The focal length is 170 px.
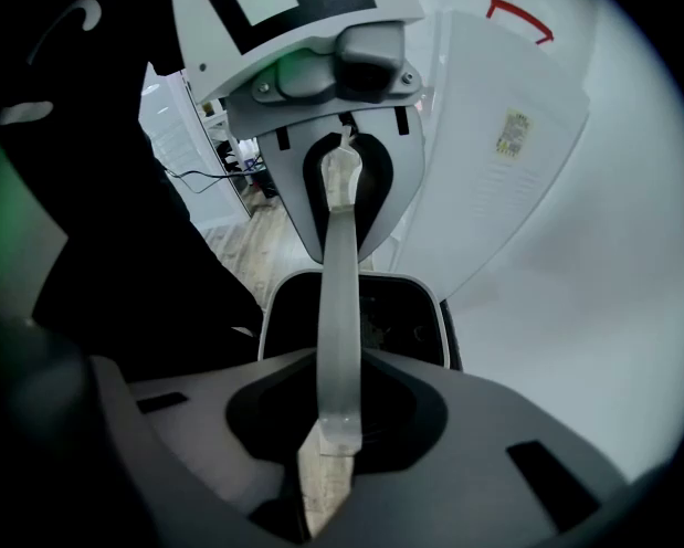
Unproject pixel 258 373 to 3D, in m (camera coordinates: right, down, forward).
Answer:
(-0.039, 0.047, 0.067)

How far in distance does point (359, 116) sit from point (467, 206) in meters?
0.279

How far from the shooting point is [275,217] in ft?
3.737

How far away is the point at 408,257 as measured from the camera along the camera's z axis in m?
0.390

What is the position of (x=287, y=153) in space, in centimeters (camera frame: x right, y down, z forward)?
(-2.9, -6.4, 7.5)

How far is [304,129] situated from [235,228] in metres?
1.322

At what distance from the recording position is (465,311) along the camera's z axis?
20.73 inches

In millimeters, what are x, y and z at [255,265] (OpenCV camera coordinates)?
(-511, -47, 929)

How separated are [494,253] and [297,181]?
0.505 meters

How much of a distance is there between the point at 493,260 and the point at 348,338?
50.9 cm

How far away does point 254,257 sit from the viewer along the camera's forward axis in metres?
0.958

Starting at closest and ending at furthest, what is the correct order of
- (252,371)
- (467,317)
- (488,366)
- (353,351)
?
(252,371) < (353,351) < (488,366) < (467,317)

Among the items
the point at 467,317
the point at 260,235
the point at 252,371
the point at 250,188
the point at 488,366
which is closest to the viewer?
the point at 252,371

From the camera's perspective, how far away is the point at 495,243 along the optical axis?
1.034 ft

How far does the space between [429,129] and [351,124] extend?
20.2 cm

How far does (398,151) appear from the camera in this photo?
0.245 feet

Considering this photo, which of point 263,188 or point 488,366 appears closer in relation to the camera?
point 488,366

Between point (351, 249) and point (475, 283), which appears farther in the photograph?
point (475, 283)

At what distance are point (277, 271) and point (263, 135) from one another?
35.41 inches

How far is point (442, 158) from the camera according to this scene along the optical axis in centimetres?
17.7

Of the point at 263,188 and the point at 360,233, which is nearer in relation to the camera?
the point at 360,233

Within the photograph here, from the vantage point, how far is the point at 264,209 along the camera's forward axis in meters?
1.195

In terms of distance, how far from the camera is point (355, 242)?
0.114 meters
